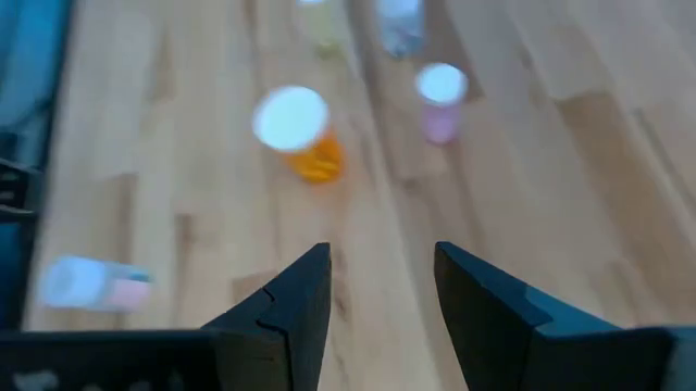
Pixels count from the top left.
Prompt: If the arm must grab whichever item is horizontally nearer the left edge of the image, which does it take, the orange bottle near [294, 128] or the wide white cap near [73, 282]?
Response: the wide white cap

Prompt: If the photo is trimmed a little at a time from the bottom, which of the small pink bottle near [440, 79] or the wide white cap near [73, 282] gets cut off first?
Response: the wide white cap

Prompt: If y grows downward from the top of the photo, does the small pink bottle near [440, 79] have a smaller y than the wide white cap near [73, 282]?
Response: yes

Prompt: If every pixel's x is replaced by the image width minus x, which side of the wide white cap near [73, 282] does the orange bottle near [294, 128] land on, right or left?
Response: left

